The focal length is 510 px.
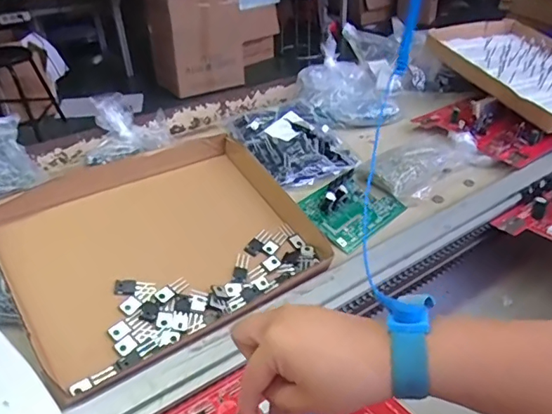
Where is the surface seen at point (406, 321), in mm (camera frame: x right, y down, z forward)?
(77, 67, 299)

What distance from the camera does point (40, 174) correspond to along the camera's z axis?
0.714 meters

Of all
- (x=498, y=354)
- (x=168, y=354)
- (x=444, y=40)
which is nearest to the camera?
(x=498, y=354)

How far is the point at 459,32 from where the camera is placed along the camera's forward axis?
1029 millimetres

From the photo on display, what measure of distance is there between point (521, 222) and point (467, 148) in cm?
17.3

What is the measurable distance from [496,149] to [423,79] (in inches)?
10.52

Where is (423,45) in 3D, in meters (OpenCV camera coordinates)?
(0.293, -0.322, 1.013)

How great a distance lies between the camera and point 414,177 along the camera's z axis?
72.7cm

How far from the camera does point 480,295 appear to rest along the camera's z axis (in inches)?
27.77

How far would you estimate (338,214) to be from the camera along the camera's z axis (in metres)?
0.665

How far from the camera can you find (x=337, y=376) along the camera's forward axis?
295 mm

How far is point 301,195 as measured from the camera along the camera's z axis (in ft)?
2.447

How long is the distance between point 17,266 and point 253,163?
0.300 m

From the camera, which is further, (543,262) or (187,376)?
(543,262)

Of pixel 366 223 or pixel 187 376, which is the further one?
pixel 366 223

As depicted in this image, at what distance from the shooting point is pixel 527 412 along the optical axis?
0.287 metres

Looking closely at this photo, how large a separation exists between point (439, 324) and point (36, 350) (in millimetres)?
350

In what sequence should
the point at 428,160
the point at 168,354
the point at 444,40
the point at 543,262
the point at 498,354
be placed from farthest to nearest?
the point at 444,40
the point at 428,160
the point at 543,262
the point at 168,354
the point at 498,354

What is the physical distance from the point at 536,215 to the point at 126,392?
21.42 inches

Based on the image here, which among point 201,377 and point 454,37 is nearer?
point 201,377

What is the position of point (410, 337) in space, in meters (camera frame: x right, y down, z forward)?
(0.078, 0.075, 0.293)

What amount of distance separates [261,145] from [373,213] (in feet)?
0.689

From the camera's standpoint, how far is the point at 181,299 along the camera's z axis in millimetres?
525
